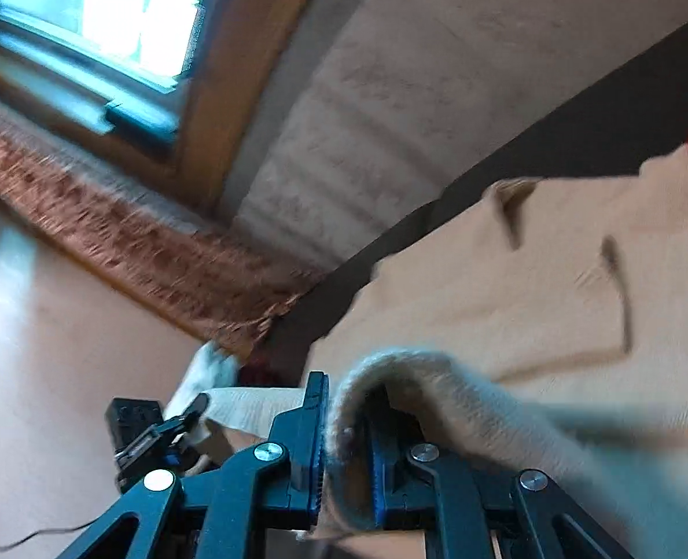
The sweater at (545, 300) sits 218 millimetres from the camera.
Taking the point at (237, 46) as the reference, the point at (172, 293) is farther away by 477 millimetres.
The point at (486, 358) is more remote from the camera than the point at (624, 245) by 66 millimetres.
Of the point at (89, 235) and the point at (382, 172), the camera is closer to the point at (382, 172).
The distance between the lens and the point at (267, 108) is 505 millimetres.
